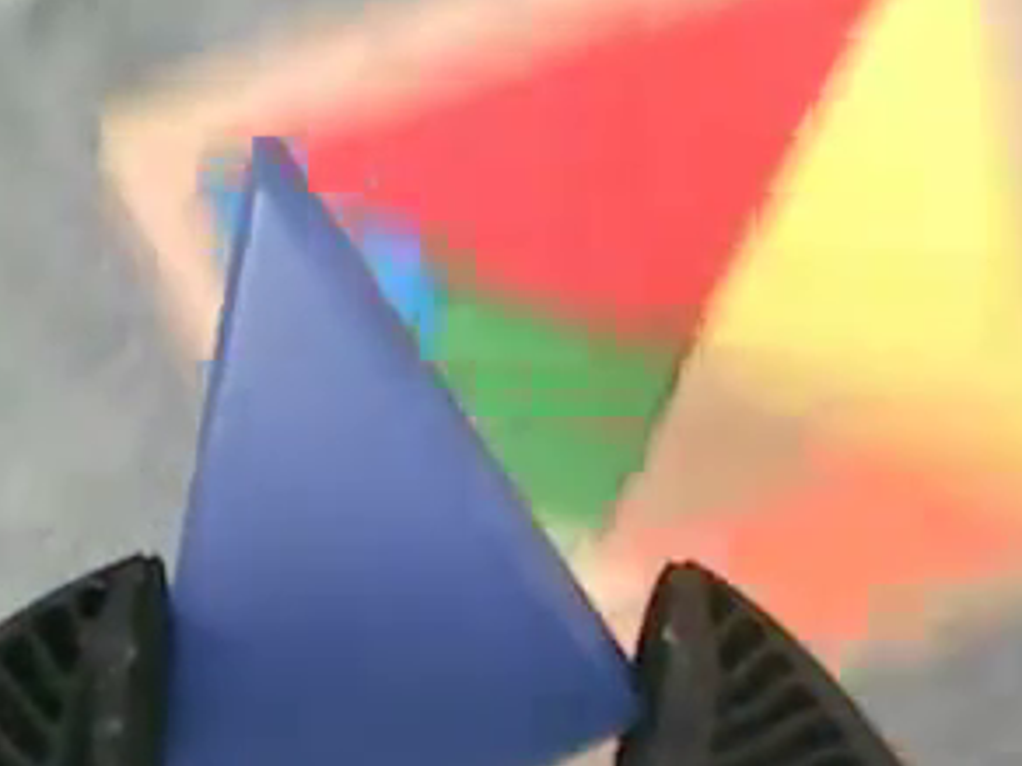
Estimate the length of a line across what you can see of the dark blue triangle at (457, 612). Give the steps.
True size ≈ 3.4 cm
Edges: (178, 568), (610, 637)
Size in pixels = √((610 - 178)² + (637 - 568)²) = 437 px
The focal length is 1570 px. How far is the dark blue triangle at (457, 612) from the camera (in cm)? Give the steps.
Distance = focal length × true size / size in pixels = 1570 × 3.4 / 437 = 12.2 cm
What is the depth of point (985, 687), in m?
0.252
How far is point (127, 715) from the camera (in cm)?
11.2
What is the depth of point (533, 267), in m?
0.211
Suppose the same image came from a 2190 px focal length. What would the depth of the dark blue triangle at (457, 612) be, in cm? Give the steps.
Distance = focal length × true size / size in pixels = 2190 × 3.4 / 437 = 17.0 cm
